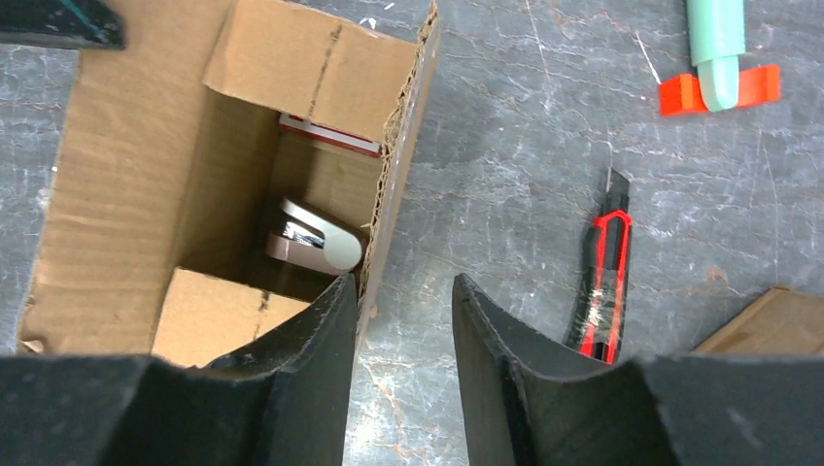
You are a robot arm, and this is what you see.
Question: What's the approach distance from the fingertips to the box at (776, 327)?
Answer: 5.8cm

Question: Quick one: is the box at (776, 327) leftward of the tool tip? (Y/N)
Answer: N

